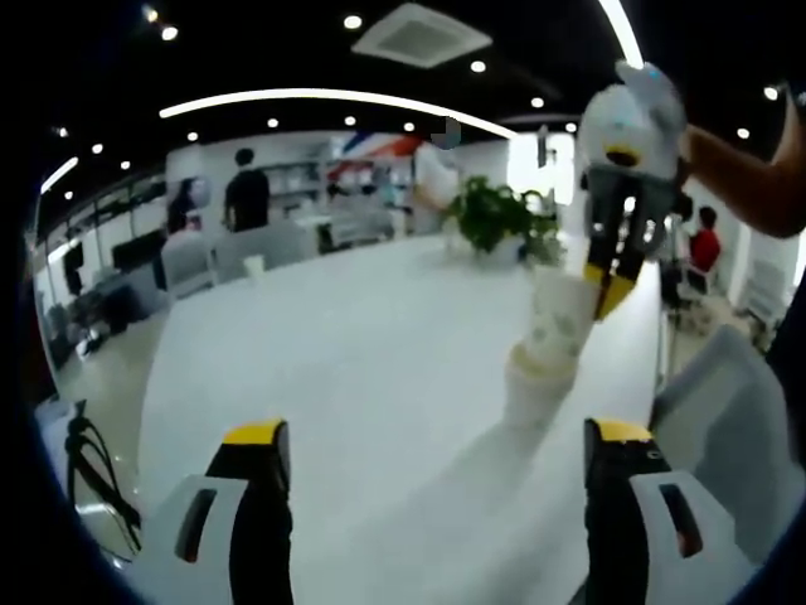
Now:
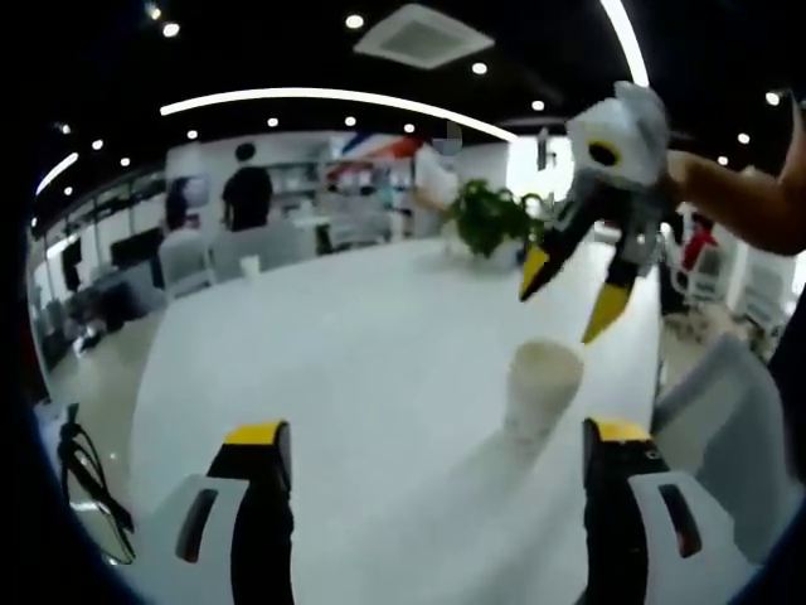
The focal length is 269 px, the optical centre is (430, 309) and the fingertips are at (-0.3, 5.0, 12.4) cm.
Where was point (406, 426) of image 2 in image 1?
[408, 421]
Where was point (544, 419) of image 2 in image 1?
[543, 409]
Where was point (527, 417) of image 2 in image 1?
[526, 408]
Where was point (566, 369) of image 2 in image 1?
[563, 361]
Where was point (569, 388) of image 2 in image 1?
[568, 380]
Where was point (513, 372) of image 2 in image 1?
[512, 364]
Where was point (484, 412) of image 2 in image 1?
[484, 407]
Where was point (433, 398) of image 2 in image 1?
[435, 393]
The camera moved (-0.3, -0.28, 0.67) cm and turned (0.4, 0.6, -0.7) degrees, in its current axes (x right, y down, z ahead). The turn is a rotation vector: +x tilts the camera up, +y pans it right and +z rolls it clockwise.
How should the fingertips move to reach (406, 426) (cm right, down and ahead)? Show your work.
Same point in image 1: (408, 421)
Lens distortion: small
With the camera's turn undone = (408, 421) rotated by (-0.4, -0.6, 0.7) degrees = (404, 423)
Parallax in y = 423 - 426 = -3 px, too small to triangulate
Depth by eye ~ 30.1 cm
Right of the camera ~ -2.9 cm
Down from the camera ~ 14.1 cm
From the fingertips = (right, down, depth) - fingertips = (-2.9, 14.1, 30.1) - (-0.3, 5.0, 12.4) = (-2.6, 9.1, 17.7) cm
Is that point where the fingertips would close? no
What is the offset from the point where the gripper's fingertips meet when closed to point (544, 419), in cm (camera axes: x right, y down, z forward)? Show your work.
Same point in image 1: (543, 409)
Lens distortion: too large to triangulate
Depth by eye ~ 22.1 cm
Right of the camera ~ 10.7 cm
Down from the camera ~ 10.3 cm
From the fingertips = (right, down, depth) - fingertips = (10.7, 10.3, 22.1) - (-0.3, 5.0, 12.4) = (11.0, 5.3, 9.7) cm
Is that point where the fingertips would close? no
